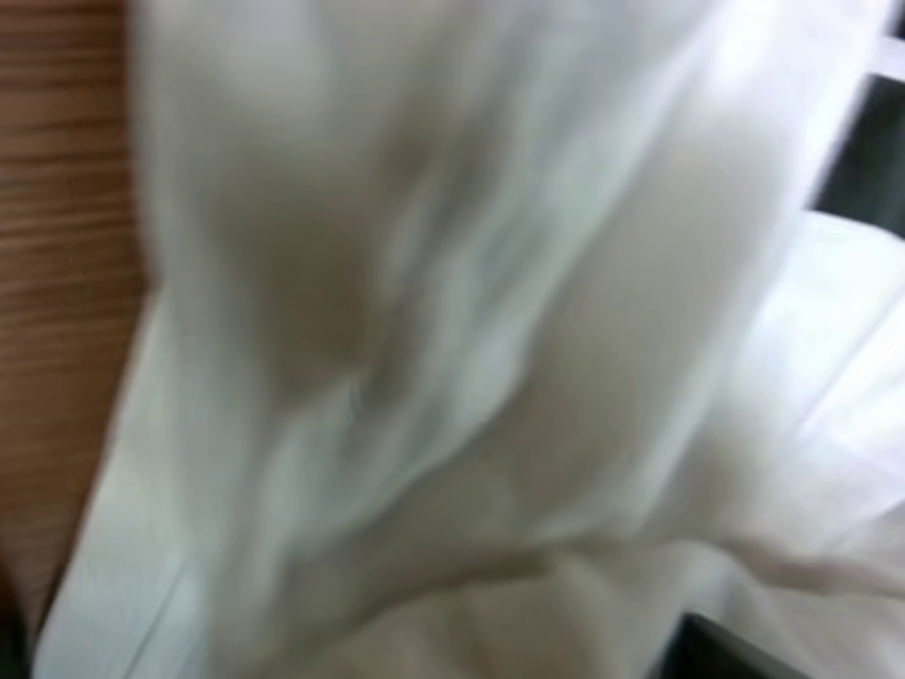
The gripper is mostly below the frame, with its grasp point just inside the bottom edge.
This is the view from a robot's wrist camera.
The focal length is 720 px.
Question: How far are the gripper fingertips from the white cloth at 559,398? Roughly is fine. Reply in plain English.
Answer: Distance is 57 mm.

